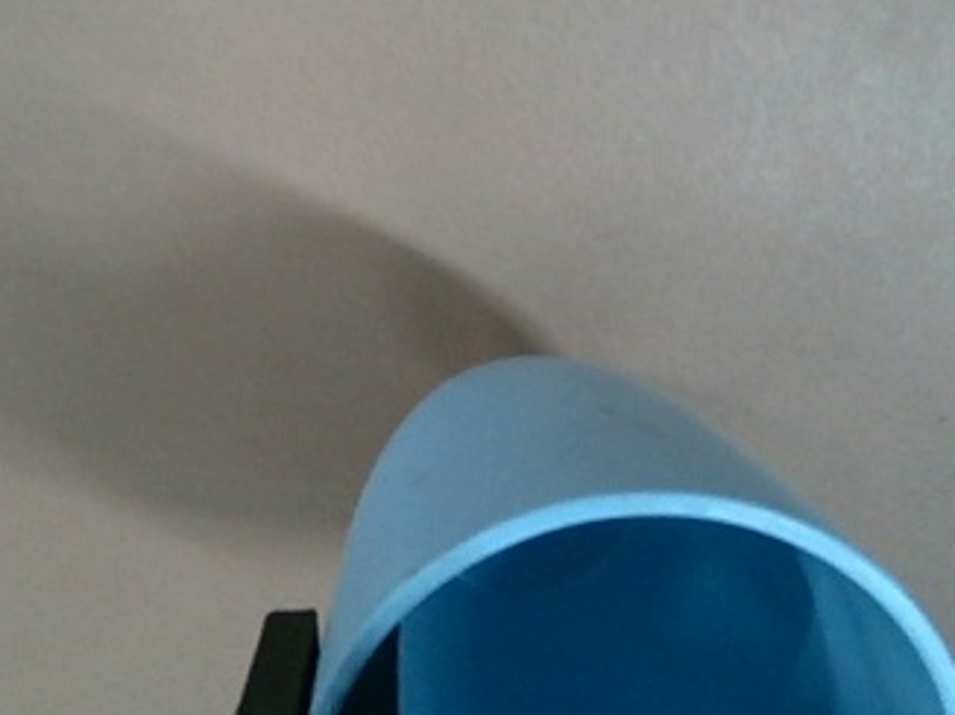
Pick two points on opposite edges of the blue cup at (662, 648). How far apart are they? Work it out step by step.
Physical size ≈ 6.9 cm
Edges: (326, 635), (952, 660)
Size in pixels = √((952 − 326)² + (660 − 635)²) = 626 px
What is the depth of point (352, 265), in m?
0.224
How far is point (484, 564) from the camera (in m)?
0.234
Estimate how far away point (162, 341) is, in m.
0.227
